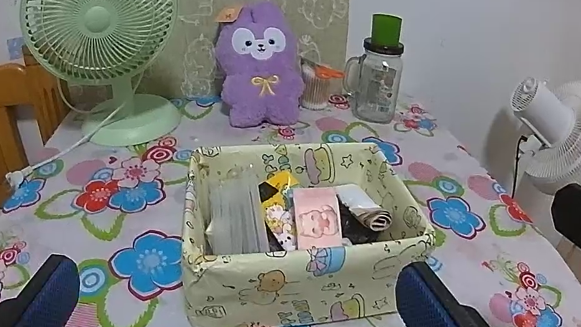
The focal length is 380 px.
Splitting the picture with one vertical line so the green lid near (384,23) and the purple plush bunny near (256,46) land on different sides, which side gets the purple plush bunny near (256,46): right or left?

left

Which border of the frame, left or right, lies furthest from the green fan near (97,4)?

right

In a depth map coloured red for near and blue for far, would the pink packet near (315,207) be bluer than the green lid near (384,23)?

no

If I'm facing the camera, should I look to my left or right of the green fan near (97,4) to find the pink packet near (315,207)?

left

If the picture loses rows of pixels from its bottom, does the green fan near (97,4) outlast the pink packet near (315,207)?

yes

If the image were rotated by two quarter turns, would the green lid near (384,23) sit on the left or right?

left

